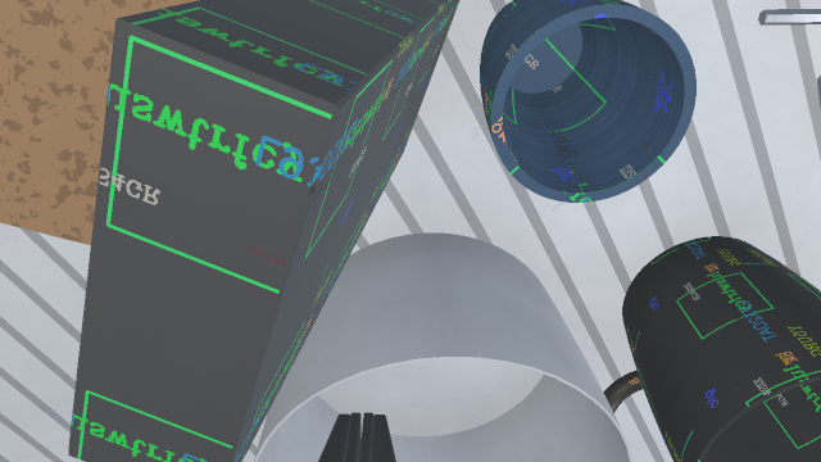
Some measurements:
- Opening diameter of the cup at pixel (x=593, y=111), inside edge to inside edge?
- 5.4 cm
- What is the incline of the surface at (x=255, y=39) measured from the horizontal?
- 90 deg
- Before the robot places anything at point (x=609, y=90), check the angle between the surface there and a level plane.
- 82 deg
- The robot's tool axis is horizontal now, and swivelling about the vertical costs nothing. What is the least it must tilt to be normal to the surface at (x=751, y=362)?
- 1 deg
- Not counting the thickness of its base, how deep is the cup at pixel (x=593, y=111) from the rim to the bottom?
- 7.7 cm
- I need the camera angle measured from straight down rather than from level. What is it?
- 30 deg
